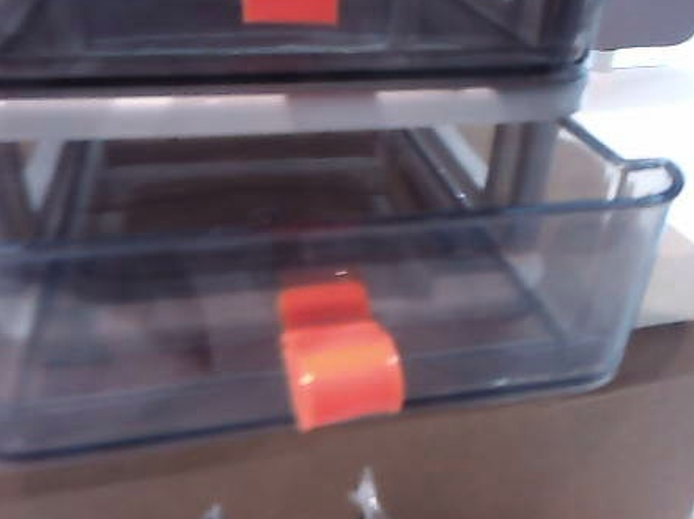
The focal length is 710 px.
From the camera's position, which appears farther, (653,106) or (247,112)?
(653,106)

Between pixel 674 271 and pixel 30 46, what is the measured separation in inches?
6.40

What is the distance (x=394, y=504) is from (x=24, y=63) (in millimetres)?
126

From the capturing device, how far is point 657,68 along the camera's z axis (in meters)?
0.738

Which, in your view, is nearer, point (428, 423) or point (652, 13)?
point (428, 423)

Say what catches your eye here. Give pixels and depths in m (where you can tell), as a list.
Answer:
- red-orange handle (342,371): 0.115 m
- drawer (159,313)
- brown cardboard box (601,414): 0.175 m

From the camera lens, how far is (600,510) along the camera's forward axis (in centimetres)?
19.3

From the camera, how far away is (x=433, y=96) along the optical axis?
132 mm

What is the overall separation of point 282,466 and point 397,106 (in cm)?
8.6

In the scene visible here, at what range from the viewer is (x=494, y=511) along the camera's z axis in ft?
0.606

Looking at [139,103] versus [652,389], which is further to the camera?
[652,389]

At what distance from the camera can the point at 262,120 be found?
127 millimetres

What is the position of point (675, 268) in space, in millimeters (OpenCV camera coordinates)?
(90, 2, 193)

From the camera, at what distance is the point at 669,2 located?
612 mm

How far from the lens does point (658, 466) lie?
18.9cm

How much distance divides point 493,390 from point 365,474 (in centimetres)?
3.8

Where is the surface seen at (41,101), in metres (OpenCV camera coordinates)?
(-0.050, -0.026, 0.119)

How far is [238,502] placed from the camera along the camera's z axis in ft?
0.545
